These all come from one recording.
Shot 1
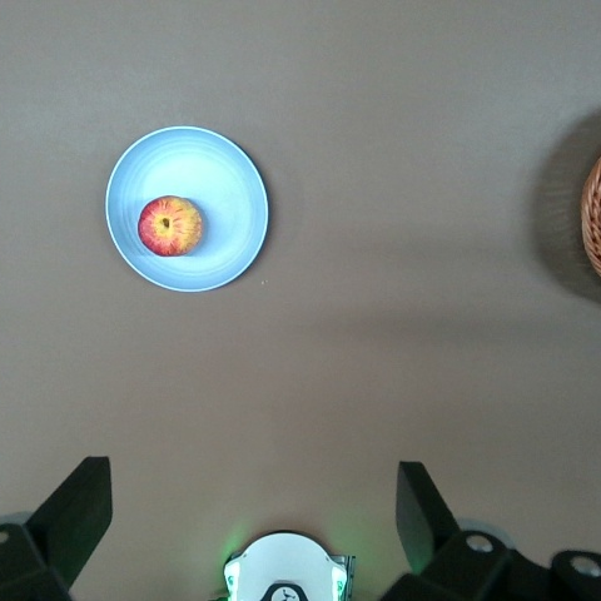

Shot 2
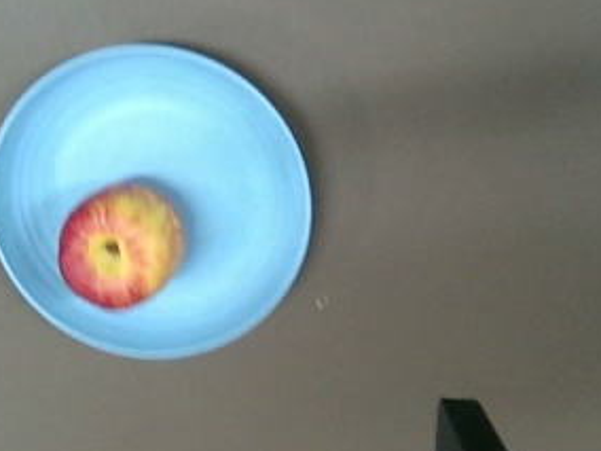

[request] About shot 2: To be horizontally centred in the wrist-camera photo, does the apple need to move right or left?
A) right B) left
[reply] A
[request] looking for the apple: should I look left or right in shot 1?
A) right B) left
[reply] B
